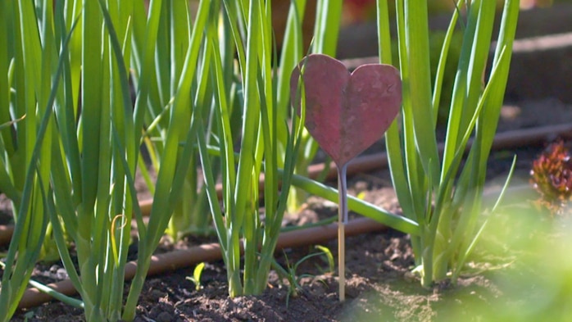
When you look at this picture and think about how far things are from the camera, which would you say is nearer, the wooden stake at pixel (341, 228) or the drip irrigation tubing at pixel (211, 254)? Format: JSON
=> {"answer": "wooden stake"}
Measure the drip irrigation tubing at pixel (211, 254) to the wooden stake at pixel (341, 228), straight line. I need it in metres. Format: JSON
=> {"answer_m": 0.25}
